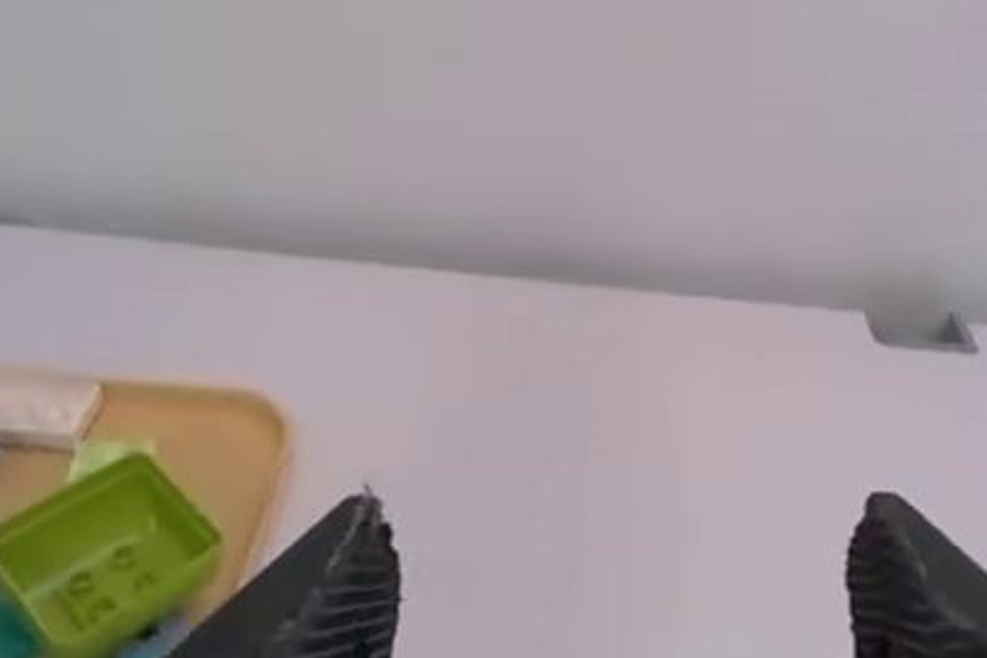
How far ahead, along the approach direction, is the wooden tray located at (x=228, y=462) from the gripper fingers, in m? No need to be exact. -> 0.28 m
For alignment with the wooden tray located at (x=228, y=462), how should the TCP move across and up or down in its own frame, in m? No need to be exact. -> 0.18 m to the left, then 0.23 m down
